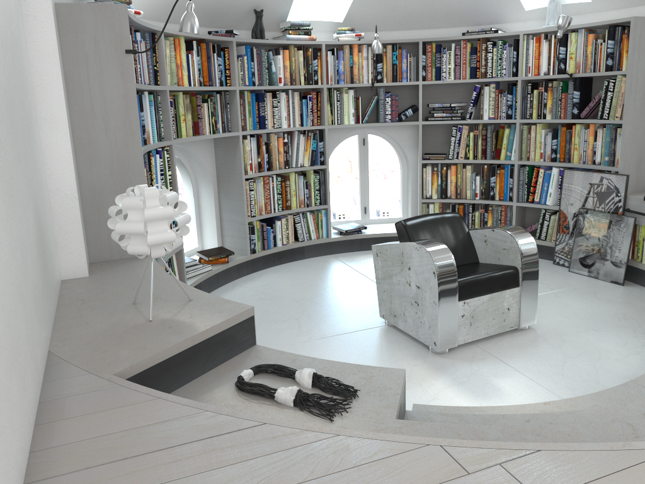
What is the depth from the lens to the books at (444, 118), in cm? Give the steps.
Edge pixels: (424, 118), (465, 117)
Actual size across the line of sight: about 40.7 cm
Size in pixels = sqrt((465 - 424)^2 + (118 - 117)^2) = 41 px
Focal length: about 560 px
Depth = focal length * actual size / size in pixels = 560 * 40.7 / 41 = 555.9 cm
